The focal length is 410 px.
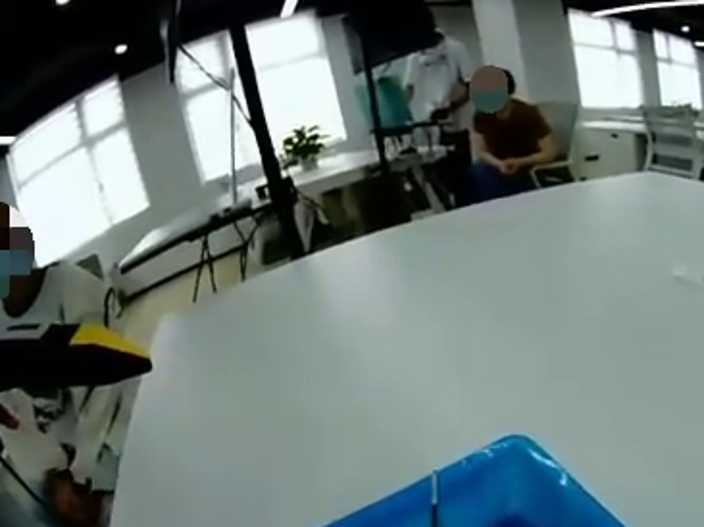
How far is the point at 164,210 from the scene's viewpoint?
391.9 cm

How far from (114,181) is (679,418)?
455.6cm

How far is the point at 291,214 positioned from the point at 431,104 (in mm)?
1773

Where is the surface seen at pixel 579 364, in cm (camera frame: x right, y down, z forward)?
(16.2, 6.8, 25.1)

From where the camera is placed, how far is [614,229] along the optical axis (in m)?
0.48

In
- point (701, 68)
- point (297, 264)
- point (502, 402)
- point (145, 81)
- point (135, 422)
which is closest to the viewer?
point (502, 402)

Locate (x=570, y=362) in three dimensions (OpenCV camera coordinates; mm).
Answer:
(157, 68, 256)

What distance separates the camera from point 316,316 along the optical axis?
444 millimetres

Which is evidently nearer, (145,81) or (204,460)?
(204,460)

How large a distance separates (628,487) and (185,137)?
4351 mm

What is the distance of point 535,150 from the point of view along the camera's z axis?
1.84 meters

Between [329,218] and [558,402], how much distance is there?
2618 mm

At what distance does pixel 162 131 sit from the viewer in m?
3.73

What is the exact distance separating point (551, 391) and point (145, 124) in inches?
173.84

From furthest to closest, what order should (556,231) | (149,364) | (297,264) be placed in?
(297,264)
(556,231)
(149,364)

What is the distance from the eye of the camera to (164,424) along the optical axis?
32.8 centimetres

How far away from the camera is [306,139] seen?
2.91 m

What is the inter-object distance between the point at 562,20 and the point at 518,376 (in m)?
4.11

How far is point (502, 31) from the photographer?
10.217ft

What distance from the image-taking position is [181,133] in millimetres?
3781

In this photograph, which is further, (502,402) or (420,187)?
(420,187)

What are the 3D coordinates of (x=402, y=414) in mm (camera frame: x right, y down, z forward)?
(33, 101, 257)

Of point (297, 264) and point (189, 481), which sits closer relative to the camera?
point (189, 481)
